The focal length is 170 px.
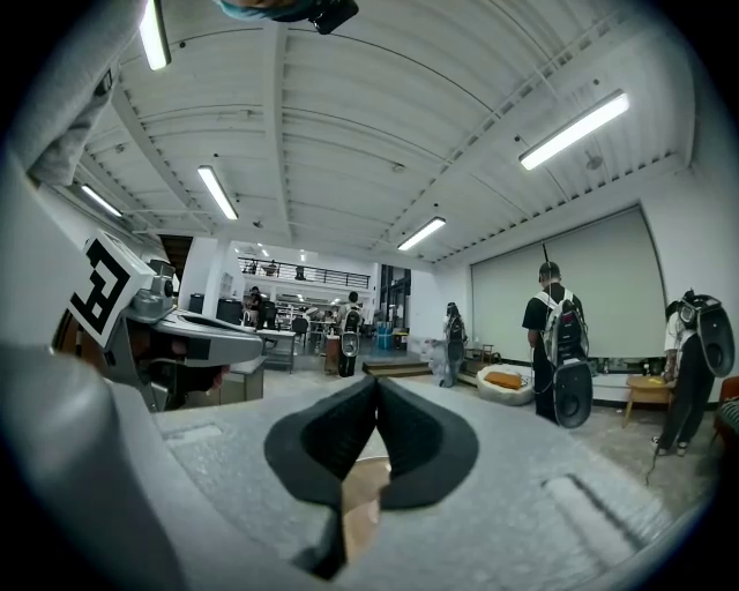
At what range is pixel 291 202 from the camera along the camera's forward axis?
2.619 meters

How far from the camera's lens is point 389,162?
180.7 cm

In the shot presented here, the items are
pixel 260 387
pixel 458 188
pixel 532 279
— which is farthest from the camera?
pixel 532 279

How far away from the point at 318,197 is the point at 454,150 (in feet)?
6.747

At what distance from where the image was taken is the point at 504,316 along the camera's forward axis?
3.025 metres

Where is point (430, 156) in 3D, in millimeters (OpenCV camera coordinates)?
(652, -1553, 1650)

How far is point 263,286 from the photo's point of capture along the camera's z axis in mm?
6098

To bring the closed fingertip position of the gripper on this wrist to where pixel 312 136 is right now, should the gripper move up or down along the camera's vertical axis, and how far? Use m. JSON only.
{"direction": "up", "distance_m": 1.727}

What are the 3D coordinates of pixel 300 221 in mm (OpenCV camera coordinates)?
(-1462, -1409, 3199)

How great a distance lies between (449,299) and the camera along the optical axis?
434.5cm

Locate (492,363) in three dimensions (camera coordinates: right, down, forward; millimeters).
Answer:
(2365, 1435, 2907)

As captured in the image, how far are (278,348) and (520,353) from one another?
5.269 meters

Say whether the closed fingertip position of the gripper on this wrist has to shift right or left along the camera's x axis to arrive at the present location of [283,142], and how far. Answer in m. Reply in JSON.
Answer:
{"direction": "left", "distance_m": 1.014}

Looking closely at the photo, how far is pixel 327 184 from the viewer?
2.224 meters

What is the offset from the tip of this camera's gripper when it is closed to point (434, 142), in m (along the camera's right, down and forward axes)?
(0.663, -1.645, 1.356)

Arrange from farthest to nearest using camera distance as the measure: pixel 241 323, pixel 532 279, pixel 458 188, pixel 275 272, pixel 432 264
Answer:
pixel 275 272, pixel 432 264, pixel 241 323, pixel 532 279, pixel 458 188

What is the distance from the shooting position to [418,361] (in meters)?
4.174

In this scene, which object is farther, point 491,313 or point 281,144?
point 491,313

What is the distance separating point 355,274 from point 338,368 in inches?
167.96

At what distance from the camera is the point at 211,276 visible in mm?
3025

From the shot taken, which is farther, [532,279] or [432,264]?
[432,264]

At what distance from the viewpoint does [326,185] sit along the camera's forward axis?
7.371 feet

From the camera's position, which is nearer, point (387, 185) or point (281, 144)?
point (281, 144)

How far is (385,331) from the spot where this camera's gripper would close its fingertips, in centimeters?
613.1

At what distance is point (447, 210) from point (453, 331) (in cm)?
220.1

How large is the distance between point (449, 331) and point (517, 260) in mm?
1993

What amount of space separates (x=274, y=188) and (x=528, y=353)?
16.848 ft
